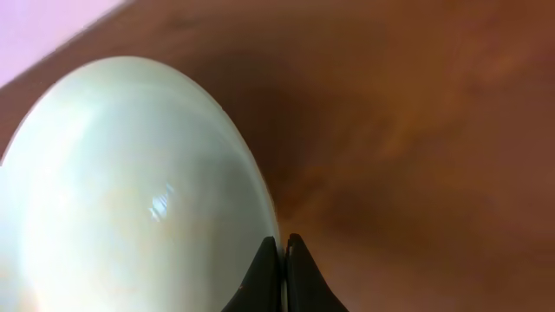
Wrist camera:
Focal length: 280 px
The surface at [395, 80] lies at a distance from the surface at [349, 113] of about 5.2 cm.
The depth of the surface at [524, 286] is 19.3 cm.
In this image, the depth of the surface at [485, 274] is roughly 19.9 cm.
Relative to the camera, the surface at [429, 229] sits at a depth of 21.4 cm.
